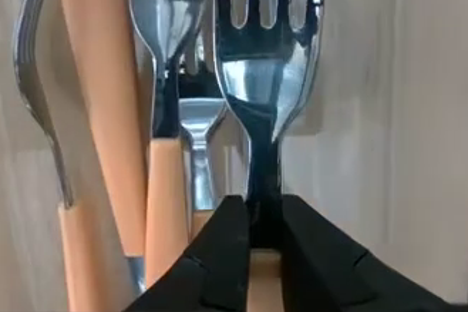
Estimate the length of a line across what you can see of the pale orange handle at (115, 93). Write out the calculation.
Actual size ~ 1.8 cm
Edge pixels: (85, 100), (138, 89)
Size in the image = sqrt((138 - 85)**2 + (100 - 89)**2) = 54 px
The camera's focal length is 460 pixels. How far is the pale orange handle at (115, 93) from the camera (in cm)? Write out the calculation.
Depth = focal length * actual size / size in the image = 460 * 1.8 / 54 = 15.3 cm
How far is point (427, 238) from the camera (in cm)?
19.6
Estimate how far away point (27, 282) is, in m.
0.185
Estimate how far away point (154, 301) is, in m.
0.060
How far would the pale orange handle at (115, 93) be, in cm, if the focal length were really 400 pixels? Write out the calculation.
Depth = focal length * actual size / size in the image = 400 * 1.8 / 54 = 13.3 cm
